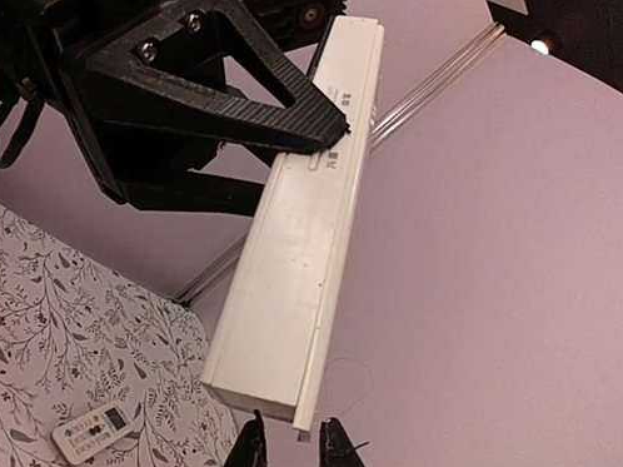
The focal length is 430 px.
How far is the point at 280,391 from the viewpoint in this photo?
0.267 ft

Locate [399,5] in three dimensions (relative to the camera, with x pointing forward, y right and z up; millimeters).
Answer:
(708, 170, 422)

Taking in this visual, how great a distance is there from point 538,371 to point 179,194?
1.854ft

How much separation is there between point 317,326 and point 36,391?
0.504m

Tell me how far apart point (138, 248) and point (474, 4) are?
2.849ft

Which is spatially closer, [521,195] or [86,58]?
[86,58]

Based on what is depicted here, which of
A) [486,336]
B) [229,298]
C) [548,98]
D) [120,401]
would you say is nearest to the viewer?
[229,298]

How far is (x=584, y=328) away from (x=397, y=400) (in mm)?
298

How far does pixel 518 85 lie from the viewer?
75.2 cm

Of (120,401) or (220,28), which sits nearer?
(220,28)

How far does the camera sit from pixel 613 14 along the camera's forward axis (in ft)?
6.093

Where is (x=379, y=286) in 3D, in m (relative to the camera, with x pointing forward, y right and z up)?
(0.727, 0.118, -0.091)

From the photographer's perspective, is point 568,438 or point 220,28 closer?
point 220,28

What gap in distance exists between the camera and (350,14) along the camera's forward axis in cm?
68.4

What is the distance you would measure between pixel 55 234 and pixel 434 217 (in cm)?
70.1

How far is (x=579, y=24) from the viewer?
6.900 feet

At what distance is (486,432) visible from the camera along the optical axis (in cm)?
52.1

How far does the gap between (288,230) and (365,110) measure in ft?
0.161

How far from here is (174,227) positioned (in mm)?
824

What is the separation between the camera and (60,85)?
130 millimetres

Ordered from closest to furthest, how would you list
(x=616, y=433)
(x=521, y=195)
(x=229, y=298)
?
1. (x=229, y=298)
2. (x=616, y=433)
3. (x=521, y=195)

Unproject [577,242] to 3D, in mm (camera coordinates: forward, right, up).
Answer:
(569, 408, -17)

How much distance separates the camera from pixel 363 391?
649 mm
